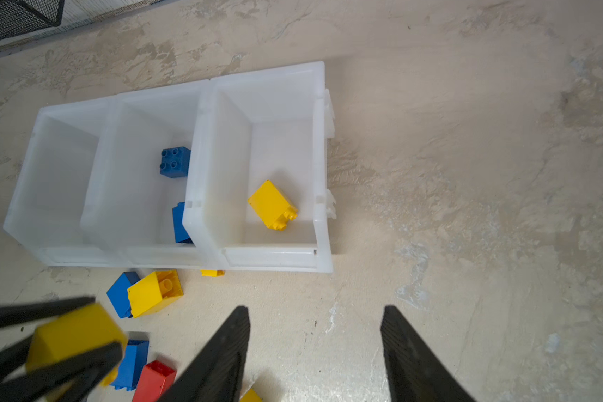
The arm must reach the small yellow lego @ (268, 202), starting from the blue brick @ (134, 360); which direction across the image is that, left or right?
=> right
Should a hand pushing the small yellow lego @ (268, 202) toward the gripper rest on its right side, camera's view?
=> no
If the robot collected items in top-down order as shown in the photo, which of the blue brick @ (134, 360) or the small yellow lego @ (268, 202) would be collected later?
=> the blue brick
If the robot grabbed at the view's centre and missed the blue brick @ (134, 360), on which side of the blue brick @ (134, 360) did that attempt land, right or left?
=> right
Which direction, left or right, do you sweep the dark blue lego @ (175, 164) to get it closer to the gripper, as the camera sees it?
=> right
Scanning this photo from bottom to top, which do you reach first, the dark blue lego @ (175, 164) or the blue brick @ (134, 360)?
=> the blue brick
